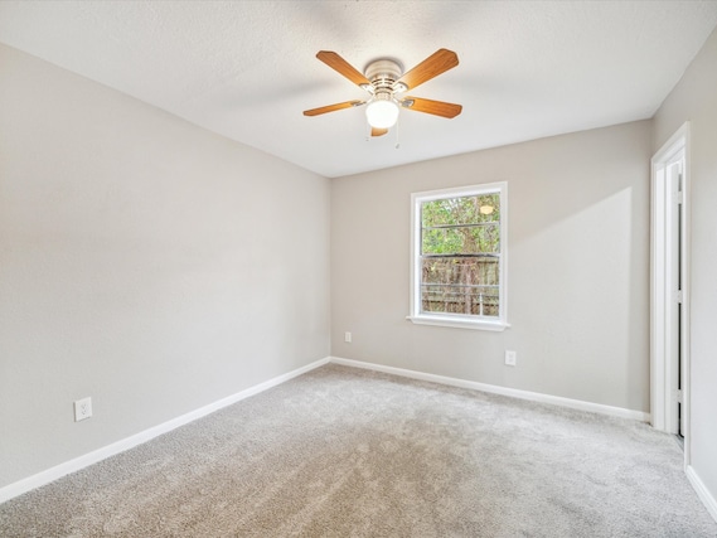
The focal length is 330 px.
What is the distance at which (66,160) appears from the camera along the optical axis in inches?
78.6

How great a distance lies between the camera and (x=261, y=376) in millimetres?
3377

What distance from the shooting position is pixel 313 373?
3.91 m

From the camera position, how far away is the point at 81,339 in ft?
6.74

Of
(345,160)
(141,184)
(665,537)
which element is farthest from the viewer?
(345,160)

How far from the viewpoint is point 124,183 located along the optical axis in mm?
2278

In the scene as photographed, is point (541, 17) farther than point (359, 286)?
No

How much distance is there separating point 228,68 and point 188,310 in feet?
5.92

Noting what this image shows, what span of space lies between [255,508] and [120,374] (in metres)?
1.32

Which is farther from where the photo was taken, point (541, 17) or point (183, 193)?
point (183, 193)

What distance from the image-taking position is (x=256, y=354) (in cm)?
333

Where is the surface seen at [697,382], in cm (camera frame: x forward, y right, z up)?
(189, 189, -63)

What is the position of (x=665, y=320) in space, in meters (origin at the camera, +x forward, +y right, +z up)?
(2.58, 2.34, -0.39)

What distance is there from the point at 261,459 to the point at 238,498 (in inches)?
14.7

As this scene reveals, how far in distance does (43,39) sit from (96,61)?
0.75ft

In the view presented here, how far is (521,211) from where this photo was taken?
10.6 feet

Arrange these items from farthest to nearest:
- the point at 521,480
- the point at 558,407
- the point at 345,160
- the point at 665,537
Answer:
1. the point at 345,160
2. the point at 558,407
3. the point at 521,480
4. the point at 665,537

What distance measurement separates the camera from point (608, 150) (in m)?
2.85

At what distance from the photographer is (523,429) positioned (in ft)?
8.56

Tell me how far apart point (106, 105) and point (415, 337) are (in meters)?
3.39

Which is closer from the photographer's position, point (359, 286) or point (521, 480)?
point (521, 480)

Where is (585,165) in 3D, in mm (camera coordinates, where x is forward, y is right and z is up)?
(2941, 1974, 903)

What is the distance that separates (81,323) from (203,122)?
1.74m
